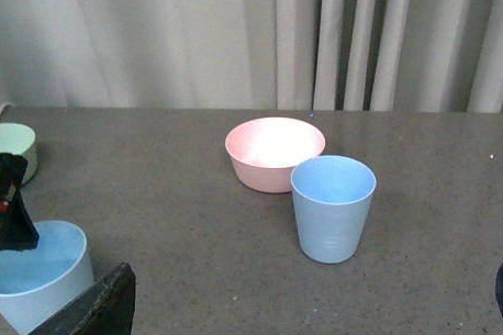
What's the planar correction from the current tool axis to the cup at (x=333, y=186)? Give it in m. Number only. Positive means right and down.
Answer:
0.046, 0.158
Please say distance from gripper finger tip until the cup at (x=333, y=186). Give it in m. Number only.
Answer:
0.339
